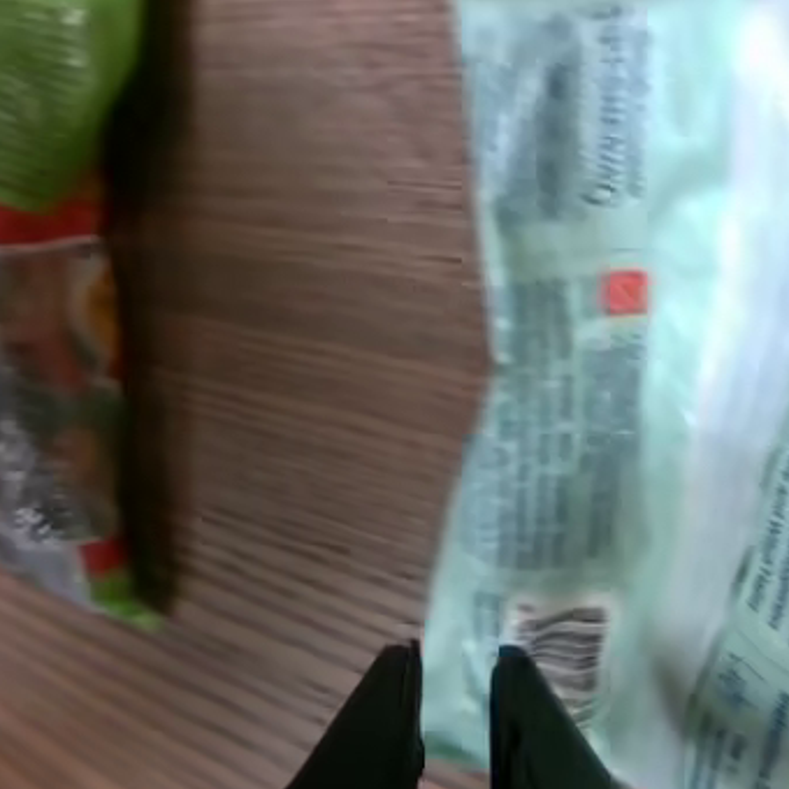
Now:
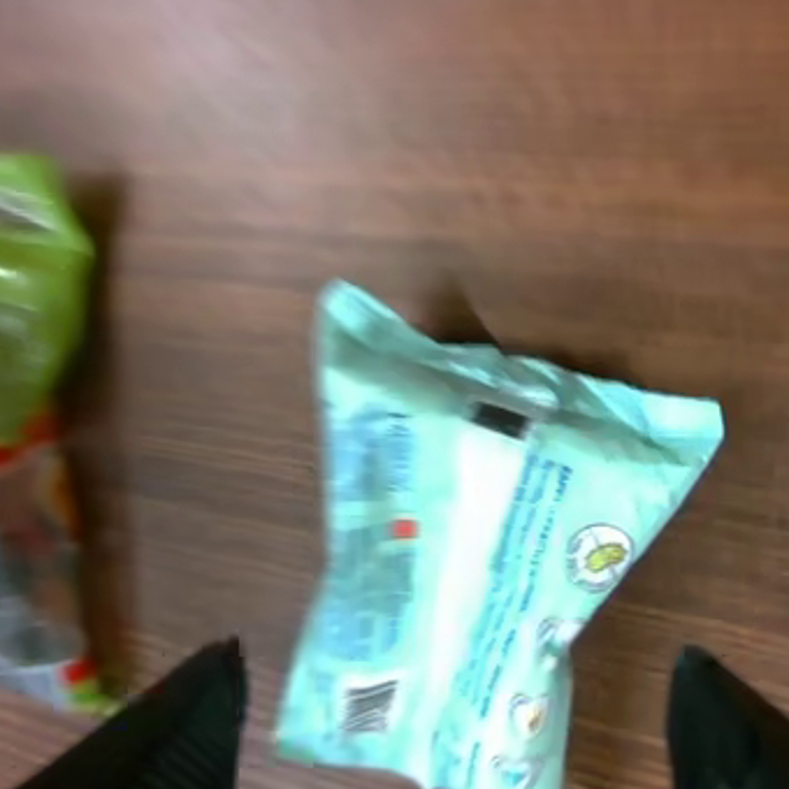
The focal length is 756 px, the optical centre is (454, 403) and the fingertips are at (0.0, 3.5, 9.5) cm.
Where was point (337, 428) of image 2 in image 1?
[492, 74]
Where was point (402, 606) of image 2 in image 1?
[619, 462]
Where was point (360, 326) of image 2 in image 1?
out of view
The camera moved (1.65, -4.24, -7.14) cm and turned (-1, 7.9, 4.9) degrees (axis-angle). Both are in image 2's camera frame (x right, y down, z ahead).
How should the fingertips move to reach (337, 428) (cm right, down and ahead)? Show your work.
In image 1: (492, 74)
Lens distortion: small
Corrected for the turn = (492, 74) rotated by (1, -7.9, -4.9) degrees = (358, 59)
Disparity in y = 59 − 428 = -369 px
Pixels from centre = 59 − 403 = -344 px
Depth = (focal length × move down − pixels from centre × move ahead) / disparity = (756 × (-4.24) − (-344) × (-7.14)) / (-369) = (-3205.44 − 2456.16) / (-369) = -5661.6 / (-369) = 15.3 cm
Right of the camera = (x − centre x) × depth / focal length = (337 − 454) × 15.3 / 756 = -2.4 cm
Down from the camera = (y − centre y) × depth / focal length = (428 − 403) × 15.3 / 756 = 0.5 cm
Offset = (right, down, depth) − fingertips = (-2.4, 0.5, 15.3) − (0.0, 3.5, 9.5) = (-2.4, -3.0, 5.8) cm
Between the fingers? no
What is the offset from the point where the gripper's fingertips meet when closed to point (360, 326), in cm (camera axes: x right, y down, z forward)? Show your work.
In image 1: out of view, so can't triangulate
Depth ≈ 16.0 cm
Right of the camera = (x − centre x) × depth / focal length = (360 − 454) × 16.0 / 756 = -2.0 cm
Down from the camera = (y − centre y) × depth / focal length = (326 − 403) × 16.0 / 756 = -1.6 cm
Offset = (right, down, depth) − fingertips = (-2.0, -1.6, 16.0) − (0.0, 3.5, 9.5) = (-2.0, -5.1, 6.5) cm
Between the fingers? no
